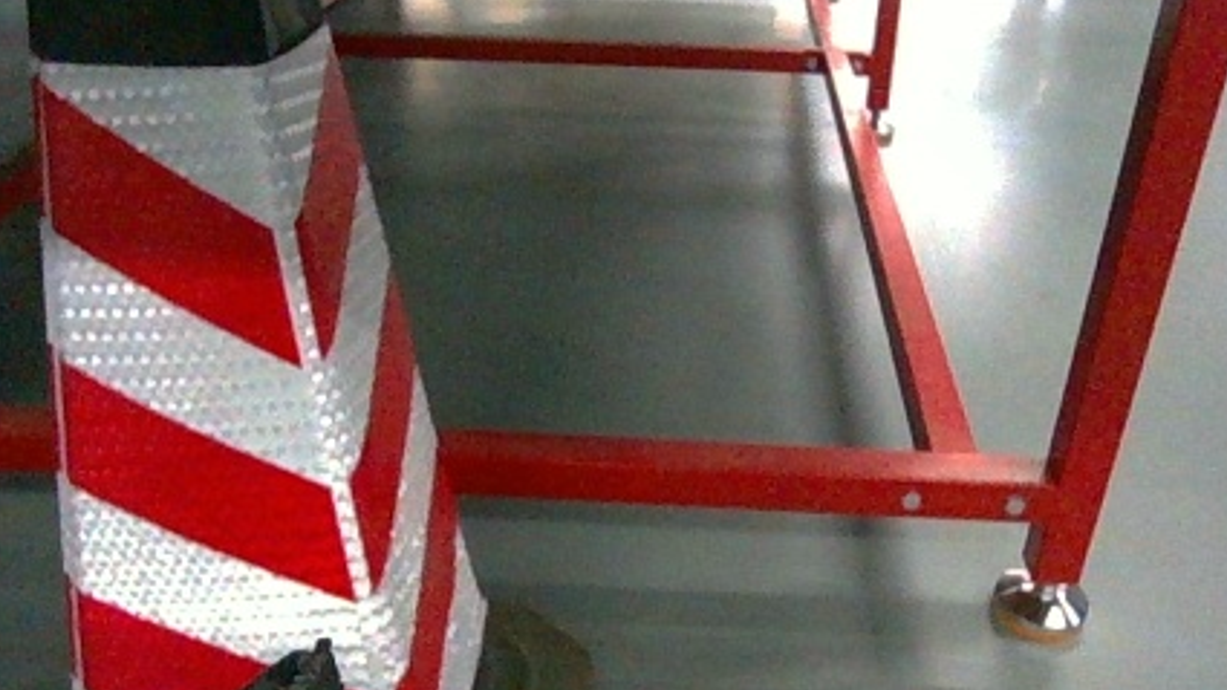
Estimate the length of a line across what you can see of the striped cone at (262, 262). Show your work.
Physical span ≈ 16.6 cm
Endpoints: (46, 278), (386, 254)
Apparent span = √((386 − 46)² + (278 − 254)²) = 341 px
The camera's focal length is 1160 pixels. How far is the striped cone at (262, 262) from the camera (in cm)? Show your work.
Distance from the camera = focal length × physical span / apparent span = 1160 × 16.6 / 341 = 56.5 cm
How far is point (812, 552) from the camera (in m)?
1.047
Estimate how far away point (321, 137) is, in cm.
55.5
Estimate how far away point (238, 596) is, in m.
0.595
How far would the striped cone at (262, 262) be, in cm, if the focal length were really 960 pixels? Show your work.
Distance from the camera = focal length × physical span / apparent span = 960 × 16.6 / 341 = 46.7 cm
